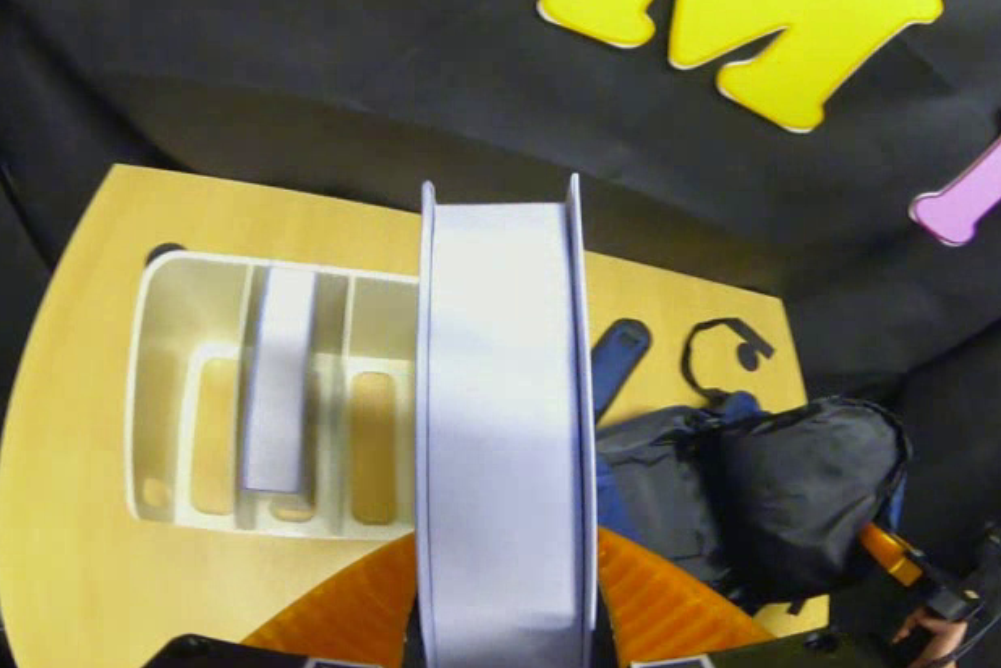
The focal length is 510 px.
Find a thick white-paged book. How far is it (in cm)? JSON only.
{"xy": [507, 443], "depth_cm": 10.4}
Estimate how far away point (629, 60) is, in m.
0.414
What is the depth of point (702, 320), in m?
0.750
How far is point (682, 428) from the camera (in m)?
0.563
